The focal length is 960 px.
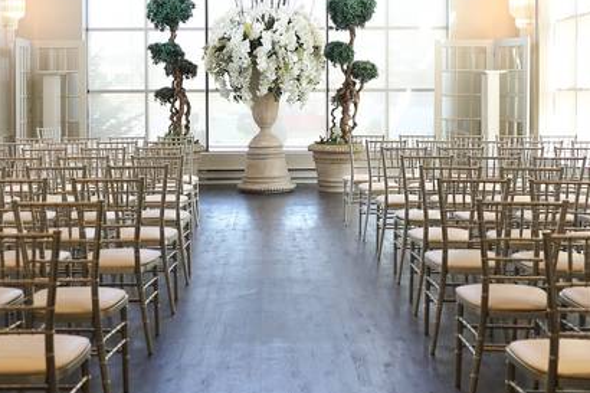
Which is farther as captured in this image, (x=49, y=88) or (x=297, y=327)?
(x=49, y=88)

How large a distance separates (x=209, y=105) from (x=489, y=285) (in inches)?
420

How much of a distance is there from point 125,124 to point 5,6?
8.46 ft

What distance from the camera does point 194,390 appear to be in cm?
428

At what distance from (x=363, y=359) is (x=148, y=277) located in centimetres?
223

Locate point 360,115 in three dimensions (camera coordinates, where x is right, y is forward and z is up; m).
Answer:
(0.99, 14.64, 1.23)

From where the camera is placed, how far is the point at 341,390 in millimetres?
4299

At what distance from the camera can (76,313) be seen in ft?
12.5

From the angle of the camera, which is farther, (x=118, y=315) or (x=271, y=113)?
(x=271, y=113)

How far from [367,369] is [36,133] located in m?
10.2

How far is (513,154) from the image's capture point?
7.62 meters

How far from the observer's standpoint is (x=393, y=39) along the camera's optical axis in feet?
47.6

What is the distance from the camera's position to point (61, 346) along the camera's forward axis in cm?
327

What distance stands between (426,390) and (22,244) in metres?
1.95

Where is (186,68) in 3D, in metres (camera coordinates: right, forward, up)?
(-1.44, 12.60, 1.70)

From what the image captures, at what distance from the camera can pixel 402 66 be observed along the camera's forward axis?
14591mm

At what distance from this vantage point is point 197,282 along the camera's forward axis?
6.71 metres

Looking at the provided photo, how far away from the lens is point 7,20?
513 inches

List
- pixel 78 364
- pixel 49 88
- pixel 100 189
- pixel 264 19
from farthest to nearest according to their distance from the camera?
1. pixel 49 88
2. pixel 264 19
3. pixel 100 189
4. pixel 78 364

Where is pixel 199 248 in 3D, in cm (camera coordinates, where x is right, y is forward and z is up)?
(-81, 819, -43)

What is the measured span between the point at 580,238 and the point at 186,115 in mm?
10235

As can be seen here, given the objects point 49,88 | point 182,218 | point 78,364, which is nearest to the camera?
point 78,364

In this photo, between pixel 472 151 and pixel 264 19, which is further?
pixel 264 19
